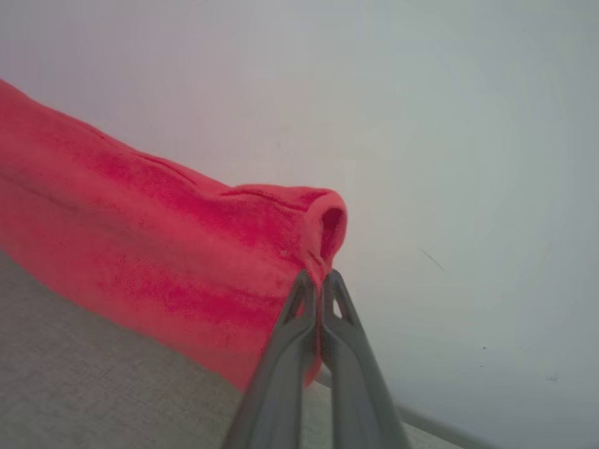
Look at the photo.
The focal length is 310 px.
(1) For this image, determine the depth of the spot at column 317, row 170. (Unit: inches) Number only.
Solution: 8.2
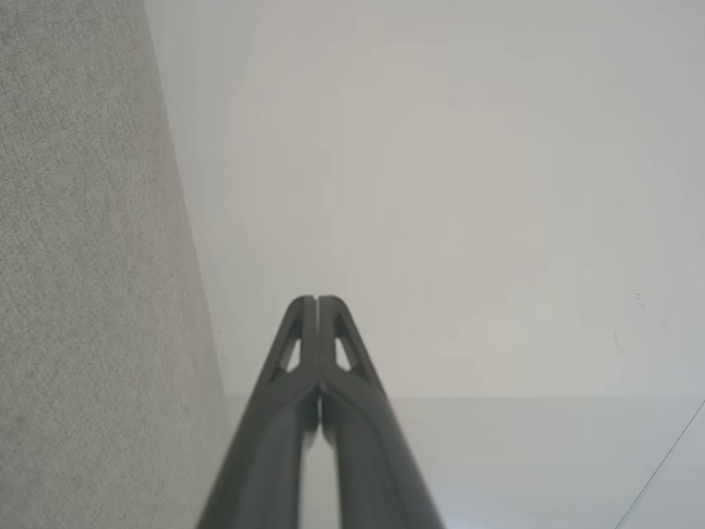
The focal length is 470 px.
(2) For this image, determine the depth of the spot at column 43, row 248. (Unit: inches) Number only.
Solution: 7.9
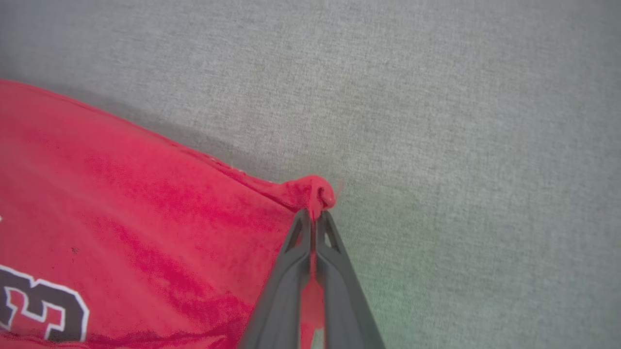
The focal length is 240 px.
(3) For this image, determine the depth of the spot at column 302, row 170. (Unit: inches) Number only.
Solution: 5.8
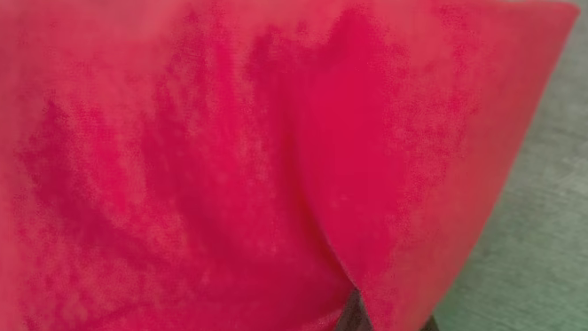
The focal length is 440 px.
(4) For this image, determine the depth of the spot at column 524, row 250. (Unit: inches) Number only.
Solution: 3.3
